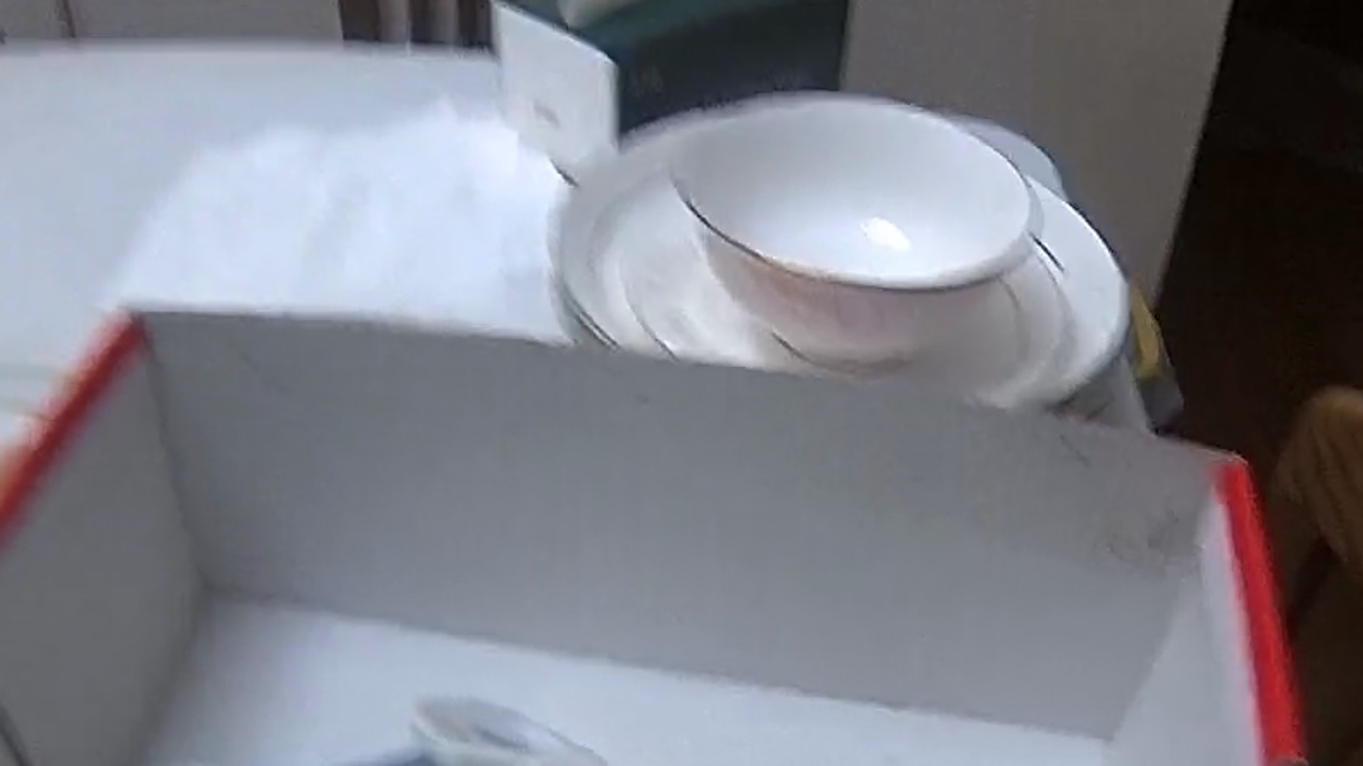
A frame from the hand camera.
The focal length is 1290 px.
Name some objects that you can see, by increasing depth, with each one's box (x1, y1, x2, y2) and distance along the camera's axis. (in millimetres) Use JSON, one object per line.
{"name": "white bowl", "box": [673, 98, 1034, 367], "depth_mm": 419}
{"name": "white plate", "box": [552, 115, 1131, 408], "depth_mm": 442}
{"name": "white cloth", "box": [103, 105, 566, 337], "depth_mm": 539}

